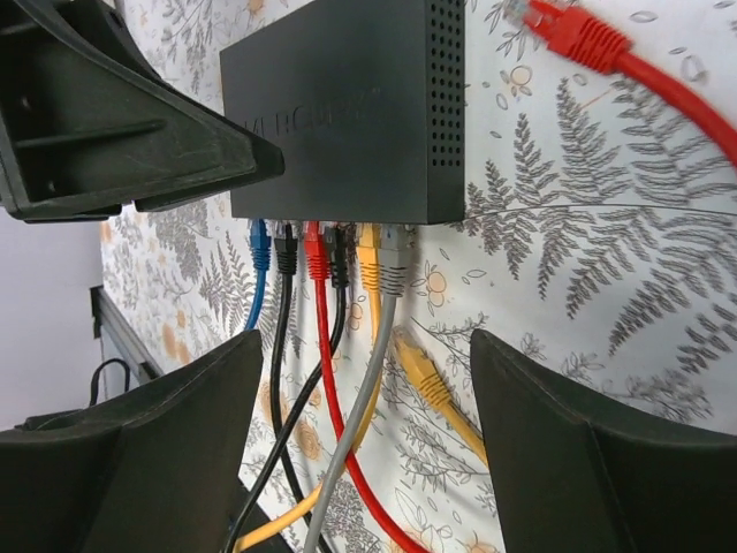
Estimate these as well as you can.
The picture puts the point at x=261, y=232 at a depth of 28.3cm.
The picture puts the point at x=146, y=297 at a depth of 52.8cm.
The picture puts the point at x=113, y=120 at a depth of 16.7cm.
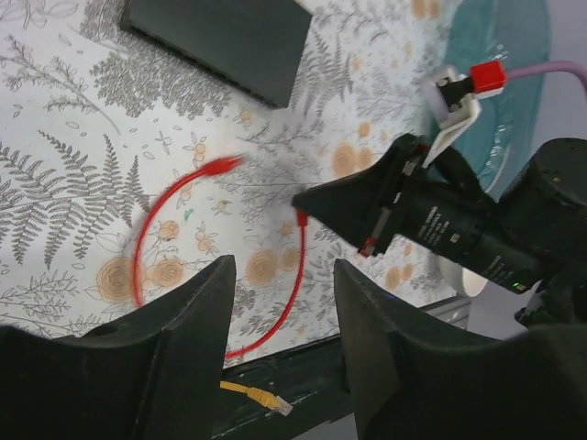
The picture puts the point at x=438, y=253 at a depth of 29.2cm.
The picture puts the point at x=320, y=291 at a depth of 46.5cm.
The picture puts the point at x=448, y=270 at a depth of 62.4cm.
